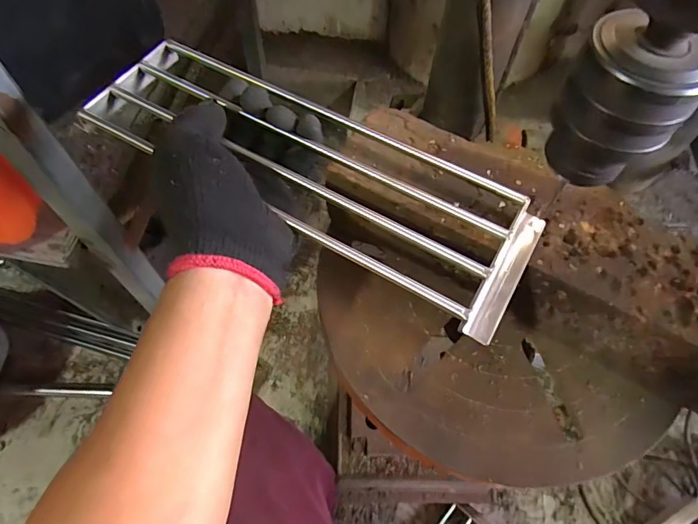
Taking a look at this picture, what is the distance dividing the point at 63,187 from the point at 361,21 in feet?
2.919

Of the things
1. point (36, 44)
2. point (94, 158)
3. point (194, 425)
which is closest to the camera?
point (194, 425)

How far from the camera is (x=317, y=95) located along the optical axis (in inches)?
46.27

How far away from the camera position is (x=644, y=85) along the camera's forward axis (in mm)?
191

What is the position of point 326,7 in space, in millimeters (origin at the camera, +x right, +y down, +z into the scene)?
(-57, -632, 1112)

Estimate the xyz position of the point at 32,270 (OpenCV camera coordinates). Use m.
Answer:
(-0.633, 0.018, 0.895)

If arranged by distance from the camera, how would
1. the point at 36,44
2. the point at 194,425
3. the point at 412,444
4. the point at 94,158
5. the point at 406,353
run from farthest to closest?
the point at 94,158
the point at 36,44
the point at 406,353
the point at 412,444
the point at 194,425

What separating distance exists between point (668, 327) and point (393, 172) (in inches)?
8.09

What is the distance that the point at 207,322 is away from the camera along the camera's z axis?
0.261 metres

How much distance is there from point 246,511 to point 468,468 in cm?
15.9

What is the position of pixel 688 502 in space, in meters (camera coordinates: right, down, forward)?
(0.594, 0.420, 0.784)

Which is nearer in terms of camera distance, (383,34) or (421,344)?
(421,344)

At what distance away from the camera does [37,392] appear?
0.858 m

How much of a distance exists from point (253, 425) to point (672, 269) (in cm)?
31.6

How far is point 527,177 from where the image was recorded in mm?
332

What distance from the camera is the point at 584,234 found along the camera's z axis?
312 millimetres

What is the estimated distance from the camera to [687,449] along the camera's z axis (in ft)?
2.671

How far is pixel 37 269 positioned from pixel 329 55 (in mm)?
826

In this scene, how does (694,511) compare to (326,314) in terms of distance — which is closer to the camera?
(326,314)

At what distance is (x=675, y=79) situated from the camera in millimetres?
186

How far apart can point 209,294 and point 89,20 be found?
20.82 inches

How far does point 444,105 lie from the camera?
1.574 ft

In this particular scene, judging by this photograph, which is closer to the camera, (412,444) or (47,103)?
(412,444)
